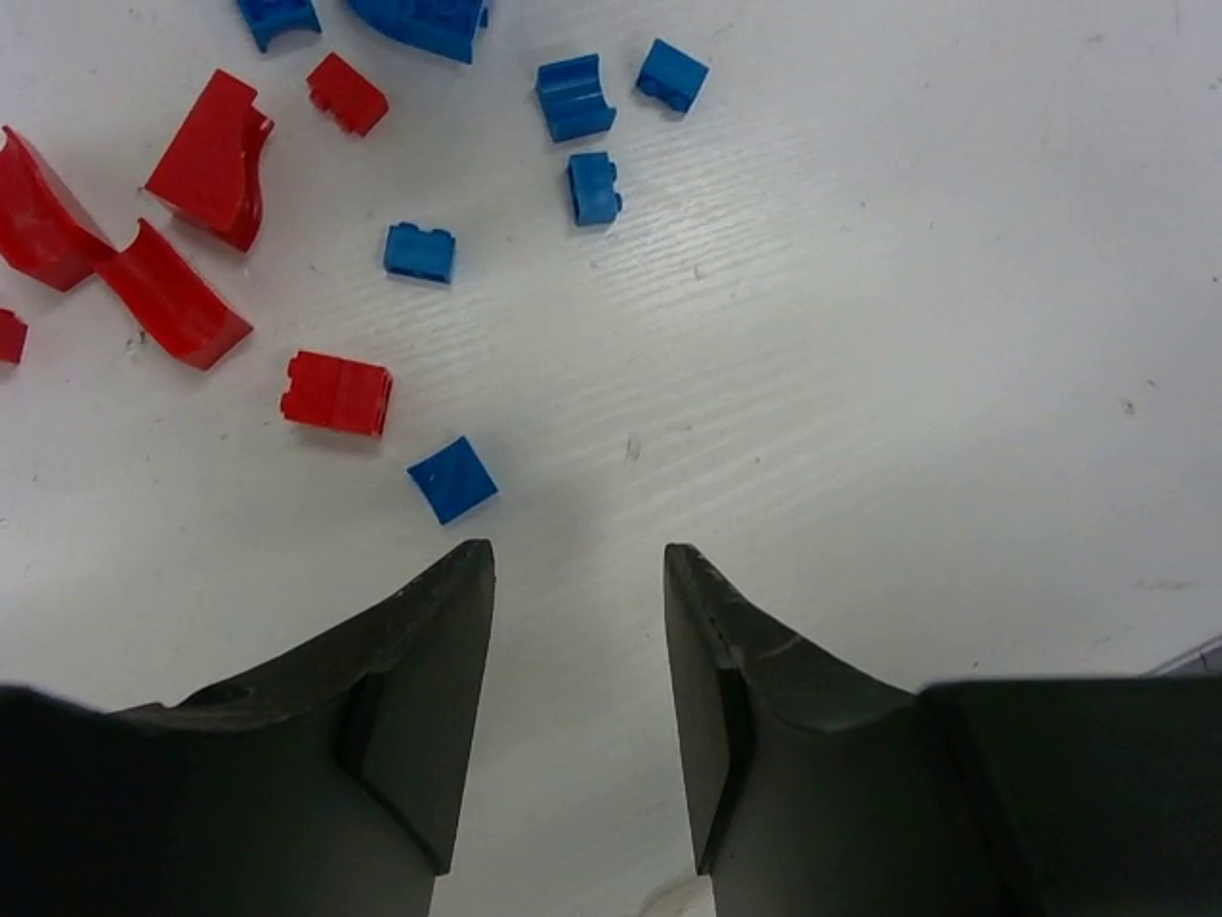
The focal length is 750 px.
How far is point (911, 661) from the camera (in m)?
0.205
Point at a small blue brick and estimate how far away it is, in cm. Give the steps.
Position in the image: (417, 253)
Edge pixels: (386, 246), (453, 258)
Size in the image = sqrt((453 - 386)^2 + (258 - 246)^2) = 68 px
Actual size: about 1.6 cm
Depth = focal length * actual size / size in the image = 750 * 1.6 / 68 = 17.6 cm
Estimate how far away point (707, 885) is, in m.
0.090
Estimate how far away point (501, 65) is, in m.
0.190
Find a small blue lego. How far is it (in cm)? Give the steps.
Position in the image: (451, 478)
Edge pixels: (436, 454), (470, 509)
Size in the image = sqrt((470 - 436)^2 + (509 - 454)^2) = 65 px
Actual size: about 1.6 cm
Depth = focal length * actual size / size in the image = 750 * 1.6 / 65 = 18.5 cm
